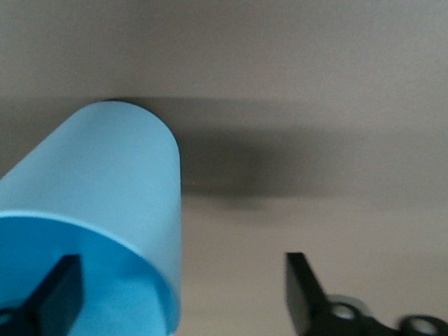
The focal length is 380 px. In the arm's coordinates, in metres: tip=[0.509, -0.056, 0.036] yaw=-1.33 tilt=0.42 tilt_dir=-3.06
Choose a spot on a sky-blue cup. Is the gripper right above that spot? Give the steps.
Sky-blue cup: pixel (94, 194)
Going straight down, the gripper lands at: (194, 195)
Offset right in the picture ≈ -0.022 m
Offset up in the picture ≈ 0.058 m
Picture right, in the arm's axes = (cos(yaw), sin(yaw)) = (cos(-1.33), sin(-1.33)) = (0.238, -0.971)
Picture up, in the arm's axes = (-sin(yaw), cos(yaw)) = (0.971, 0.238)
Move = offset right × picture right + offset up × picture up = -0.022 × (0.238, -0.971) + 0.058 × (0.971, 0.238) = (0.051, 0.035) m
Goal = tip + move = (0.509, -0.056) + (0.051, 0.035) = (0.560, -0.021) m
Distance to move = √(0.051² + 0.035²) = 0.062 m
Lined up (within 0.02 m)? 0.062 ≥ 0.02, so no
